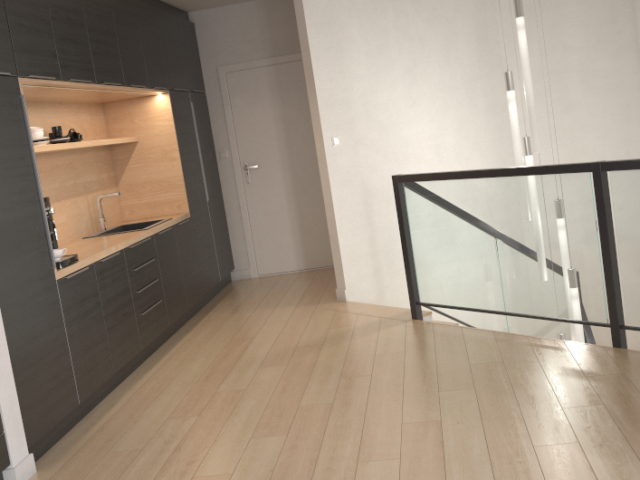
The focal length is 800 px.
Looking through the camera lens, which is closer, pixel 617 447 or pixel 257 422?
pixel 617 447

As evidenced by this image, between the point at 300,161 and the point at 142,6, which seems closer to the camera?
the point at 142,6

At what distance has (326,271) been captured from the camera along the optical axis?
787 centimetres

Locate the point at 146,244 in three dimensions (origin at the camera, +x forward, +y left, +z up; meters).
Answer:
(5.71, 1.24, -0.03)

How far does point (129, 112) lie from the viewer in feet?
22.2

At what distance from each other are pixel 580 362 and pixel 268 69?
4651 millimetres

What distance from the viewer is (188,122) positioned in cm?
716

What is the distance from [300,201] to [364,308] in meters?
2.14

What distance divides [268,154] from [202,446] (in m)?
4.47

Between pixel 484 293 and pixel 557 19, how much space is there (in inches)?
140

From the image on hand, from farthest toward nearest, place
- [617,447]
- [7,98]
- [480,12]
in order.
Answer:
[480,12] → [7,98] → [617,447]

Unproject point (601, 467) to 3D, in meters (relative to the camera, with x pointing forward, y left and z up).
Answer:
(3.03, -1.05, -0.84)

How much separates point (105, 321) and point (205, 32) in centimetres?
389

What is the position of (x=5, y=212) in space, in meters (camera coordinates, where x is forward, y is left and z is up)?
(3.86, 1.52, 0.13)

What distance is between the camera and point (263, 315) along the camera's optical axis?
637cm

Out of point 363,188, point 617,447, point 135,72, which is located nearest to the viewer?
point 617,447

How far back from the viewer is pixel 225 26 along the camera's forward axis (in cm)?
777

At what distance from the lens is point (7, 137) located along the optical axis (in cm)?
396

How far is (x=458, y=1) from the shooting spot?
7.15 metres

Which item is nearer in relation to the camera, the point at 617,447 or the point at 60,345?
the point at 617,447

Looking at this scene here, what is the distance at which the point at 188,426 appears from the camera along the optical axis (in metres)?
4.13

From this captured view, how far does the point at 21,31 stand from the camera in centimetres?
423

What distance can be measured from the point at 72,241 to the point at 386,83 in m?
2.81
